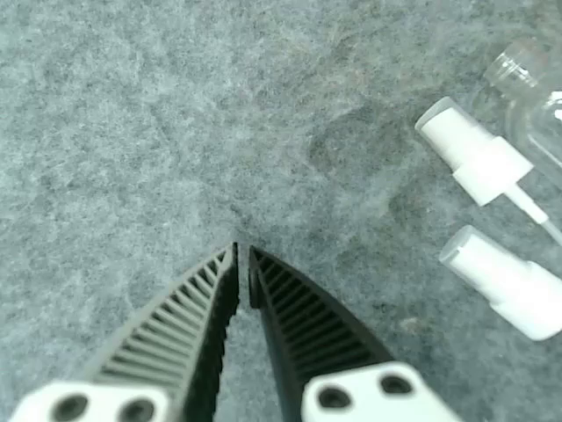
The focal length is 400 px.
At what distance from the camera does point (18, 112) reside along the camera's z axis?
15.7cm

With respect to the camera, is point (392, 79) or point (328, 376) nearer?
point (328, 376)

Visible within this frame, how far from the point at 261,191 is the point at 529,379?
11.4cm

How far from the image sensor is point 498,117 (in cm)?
15.2

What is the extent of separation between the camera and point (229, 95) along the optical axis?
156 mm

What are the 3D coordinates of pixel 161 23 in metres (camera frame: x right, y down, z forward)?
(-0.049, -0.079, 0.163)

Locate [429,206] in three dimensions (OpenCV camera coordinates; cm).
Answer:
(5.5, -0.3, 14.6)

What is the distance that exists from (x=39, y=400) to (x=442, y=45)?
171 millimetres

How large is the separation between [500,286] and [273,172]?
0.09m

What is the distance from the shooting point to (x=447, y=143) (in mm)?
142

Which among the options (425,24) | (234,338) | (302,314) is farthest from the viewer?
(425,24)

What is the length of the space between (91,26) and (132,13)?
1.7 cm

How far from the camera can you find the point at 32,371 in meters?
0.14

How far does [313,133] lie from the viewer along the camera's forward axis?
0.15 m

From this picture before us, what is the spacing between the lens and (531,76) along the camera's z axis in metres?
0.15

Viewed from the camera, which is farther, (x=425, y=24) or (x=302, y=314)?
(x=425, y=24)

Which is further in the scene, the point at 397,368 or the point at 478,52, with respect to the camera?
the point at 478,52

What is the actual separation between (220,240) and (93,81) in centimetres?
8.3

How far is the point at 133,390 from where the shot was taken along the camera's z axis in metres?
0.07

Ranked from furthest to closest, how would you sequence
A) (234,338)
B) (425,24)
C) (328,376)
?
(425,24) > (234,338) > (328,376)

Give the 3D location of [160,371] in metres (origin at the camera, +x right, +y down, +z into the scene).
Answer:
(-0.025, 0.033, 0.083)

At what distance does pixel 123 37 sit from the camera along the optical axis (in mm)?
163

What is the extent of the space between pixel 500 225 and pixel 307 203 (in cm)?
7.0
